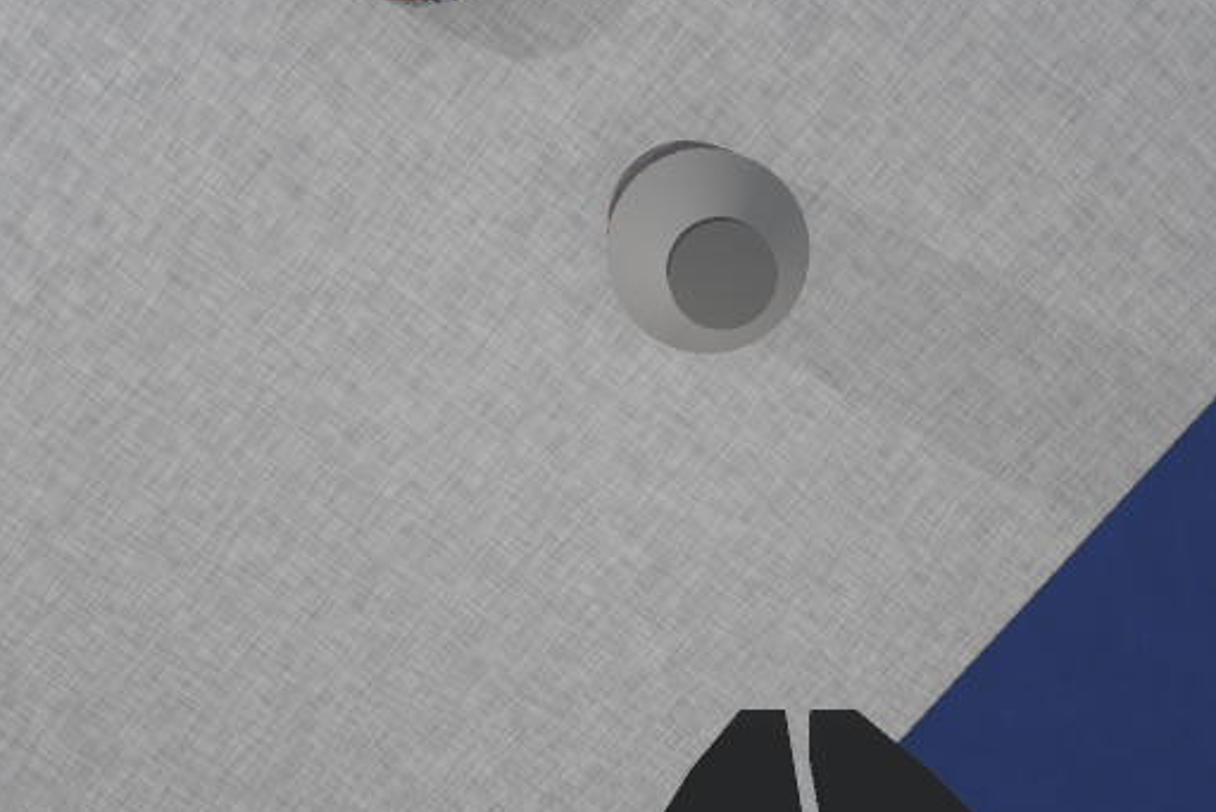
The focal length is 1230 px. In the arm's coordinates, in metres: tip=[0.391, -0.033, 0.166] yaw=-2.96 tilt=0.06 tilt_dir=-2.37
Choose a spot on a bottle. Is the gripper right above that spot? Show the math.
Bottle: pixel (710, 253)
Where the gripper would land: (667, 291)
Gap right in the picture ≈ 0.011 m
Gap up in the picture ≈ 0.013 m
Picture right, in the arm's axes = (cos(yaw), sin(yaw)) = (cos(-2.96), sin(-2.96)) = (-0.984, -0.181)
Picture up, in the arm's axes = (-sin(yaw), cos(yaw)) = (0.181, -0.984)
Move = gap right * picture right + gap up * picture up = 0.011 * (-0.984, -0.181) + 0.013 * (0.181, -0.984) = (-0.008, -0.015) m
Goal = tip + move = (0.391, -0.033) + (-0.008, -0.015) = (0.383, -0.048) m
Length of the move = sqrt((-0.008)^2 + (-0.015)^2) = 0.017 m
Lined up (within 0.02 m)? 0.017 < 0.02, so yes
